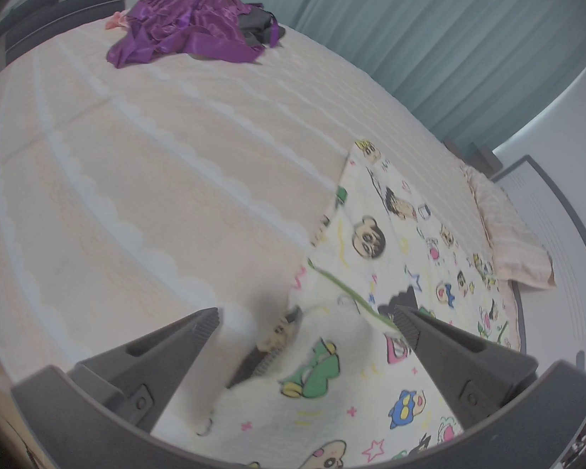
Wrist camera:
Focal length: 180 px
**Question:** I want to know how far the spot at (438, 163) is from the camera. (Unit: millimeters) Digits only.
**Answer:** 509

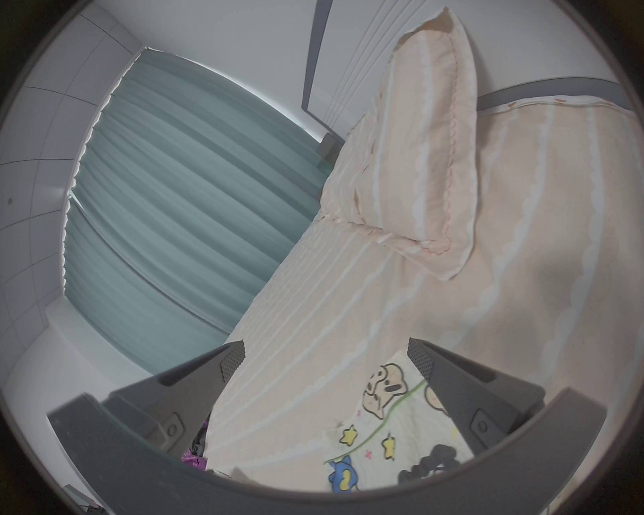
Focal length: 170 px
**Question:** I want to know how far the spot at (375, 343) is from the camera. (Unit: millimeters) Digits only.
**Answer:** 183

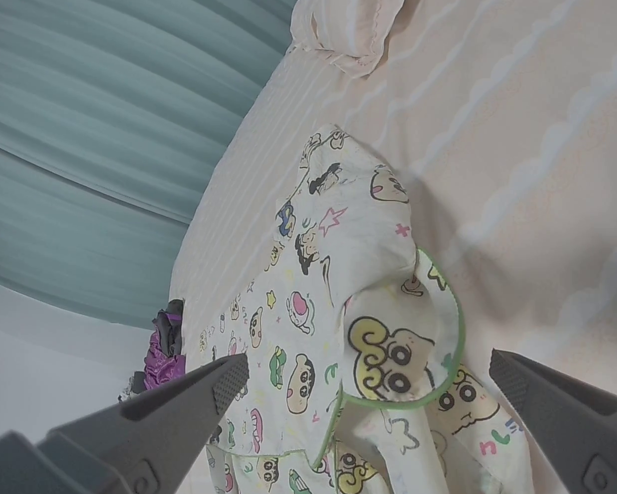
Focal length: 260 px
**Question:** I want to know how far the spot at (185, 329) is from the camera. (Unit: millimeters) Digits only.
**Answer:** 809

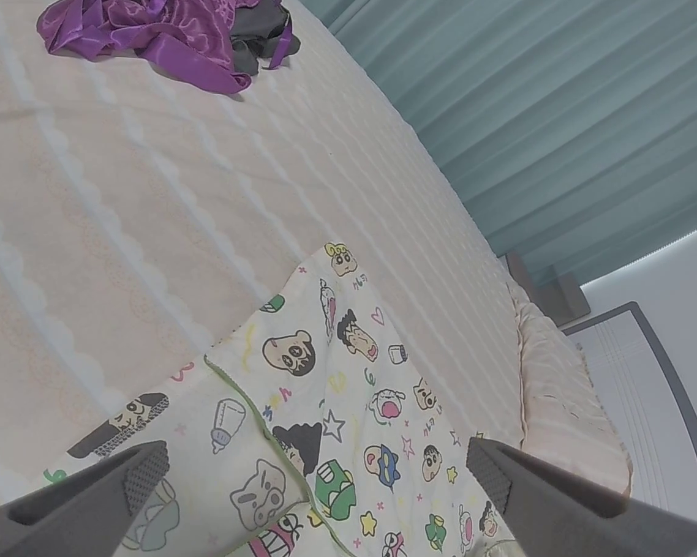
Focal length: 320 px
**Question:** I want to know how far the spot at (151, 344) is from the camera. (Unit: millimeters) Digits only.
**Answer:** 183

